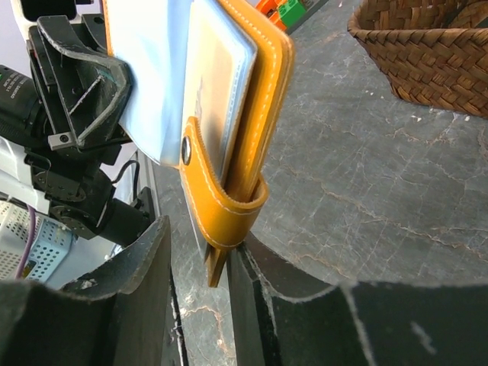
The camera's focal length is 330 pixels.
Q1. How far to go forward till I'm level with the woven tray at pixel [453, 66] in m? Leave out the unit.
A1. 0.087

